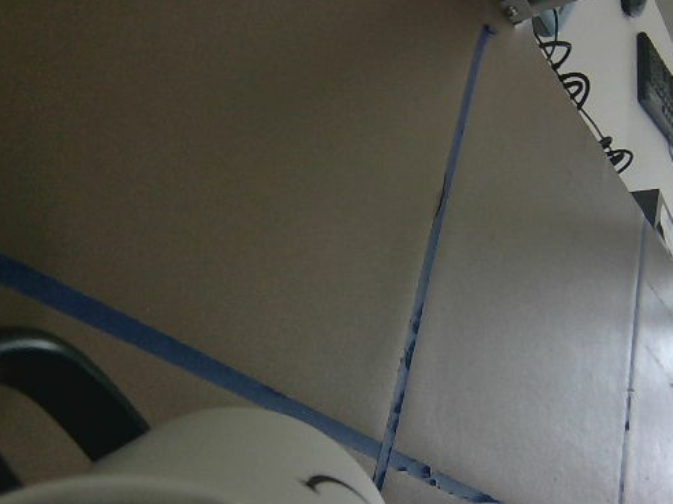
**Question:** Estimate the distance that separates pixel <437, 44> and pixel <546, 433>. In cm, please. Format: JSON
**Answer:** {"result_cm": 32.9}

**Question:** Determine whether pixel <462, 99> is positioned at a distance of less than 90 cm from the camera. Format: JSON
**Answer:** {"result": true}

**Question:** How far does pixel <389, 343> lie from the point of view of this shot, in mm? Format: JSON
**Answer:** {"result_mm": 392}

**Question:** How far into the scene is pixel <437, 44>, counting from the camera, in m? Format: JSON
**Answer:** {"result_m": 0.451}

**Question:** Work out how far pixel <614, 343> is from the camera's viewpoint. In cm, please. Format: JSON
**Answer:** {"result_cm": 65.7}

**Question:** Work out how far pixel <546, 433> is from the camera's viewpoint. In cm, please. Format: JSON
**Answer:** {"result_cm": 53.2}

